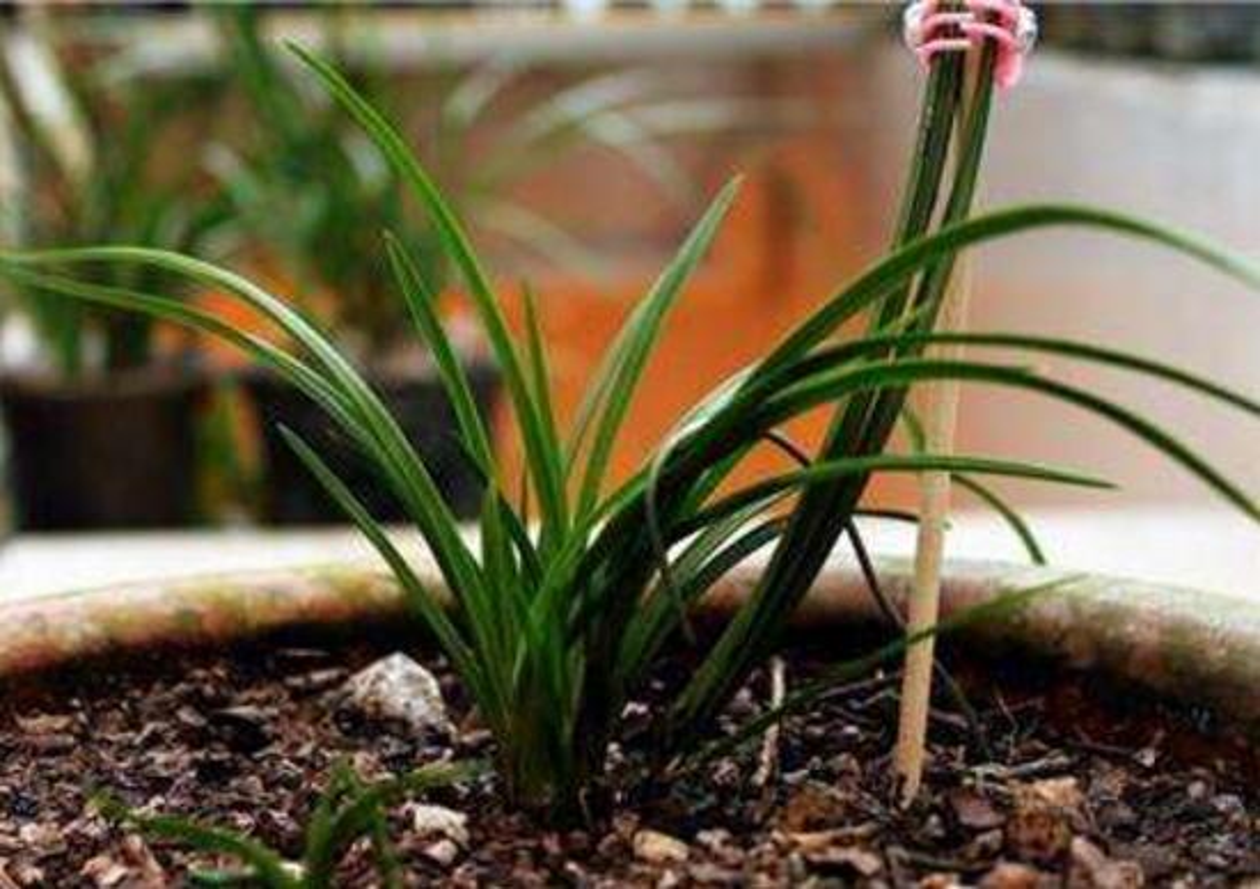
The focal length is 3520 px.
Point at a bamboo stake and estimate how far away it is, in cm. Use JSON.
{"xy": [928, 532], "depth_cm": 88.8}
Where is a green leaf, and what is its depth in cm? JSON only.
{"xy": [638, 353], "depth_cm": 91.2}
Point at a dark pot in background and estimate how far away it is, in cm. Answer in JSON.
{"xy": [344, 457], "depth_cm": 218.1}
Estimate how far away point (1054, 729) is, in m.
0.961
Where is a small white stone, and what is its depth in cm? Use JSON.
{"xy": [399, 695], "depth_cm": 96.1}
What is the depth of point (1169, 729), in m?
0.941
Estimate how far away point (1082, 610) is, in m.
0.964
